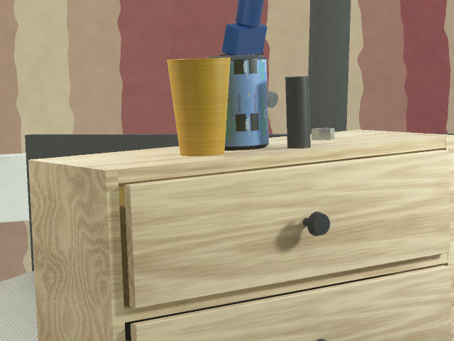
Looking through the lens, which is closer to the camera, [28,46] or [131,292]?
[131,292]

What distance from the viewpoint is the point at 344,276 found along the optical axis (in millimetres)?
1409

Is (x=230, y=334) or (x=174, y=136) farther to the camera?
(x=174, y=136)

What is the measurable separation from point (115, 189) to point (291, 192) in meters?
0.222

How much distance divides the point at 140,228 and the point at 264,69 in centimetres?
28.2

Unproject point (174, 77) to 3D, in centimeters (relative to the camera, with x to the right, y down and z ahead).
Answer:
(-5.9, -10.5, 133.5)

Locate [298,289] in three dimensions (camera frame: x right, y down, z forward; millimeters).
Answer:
(82, 137, 1370)

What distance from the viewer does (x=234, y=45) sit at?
228.6 centimetres

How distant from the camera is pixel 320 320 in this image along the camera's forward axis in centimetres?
137.7

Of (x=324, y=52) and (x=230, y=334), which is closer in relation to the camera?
(x=230, y=334)

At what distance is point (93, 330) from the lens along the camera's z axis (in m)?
1.268

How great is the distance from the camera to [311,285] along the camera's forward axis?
138.1 centimetres

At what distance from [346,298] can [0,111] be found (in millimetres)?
2648

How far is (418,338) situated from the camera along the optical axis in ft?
4.820

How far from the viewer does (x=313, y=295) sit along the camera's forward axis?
1368mm

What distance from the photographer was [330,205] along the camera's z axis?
54.09 inches

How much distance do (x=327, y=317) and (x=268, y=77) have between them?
278.9cm
